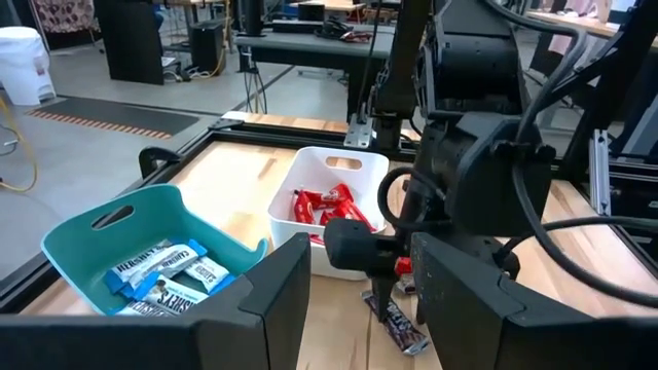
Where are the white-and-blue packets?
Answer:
The white-and-blue packets are in the teal bin.
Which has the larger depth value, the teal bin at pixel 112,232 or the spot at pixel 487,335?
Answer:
The teal bin at pixel 112,232.
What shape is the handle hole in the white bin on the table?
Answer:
a rounded oval slot
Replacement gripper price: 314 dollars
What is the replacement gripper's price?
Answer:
314 dollars
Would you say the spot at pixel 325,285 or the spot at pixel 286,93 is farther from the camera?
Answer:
The spot at pixel 286,93.
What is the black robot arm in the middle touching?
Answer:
a dark wrapped bar
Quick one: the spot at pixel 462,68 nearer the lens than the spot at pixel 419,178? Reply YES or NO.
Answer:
YES.
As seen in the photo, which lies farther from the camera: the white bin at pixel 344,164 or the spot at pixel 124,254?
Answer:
The white bin at pixel 344,164.
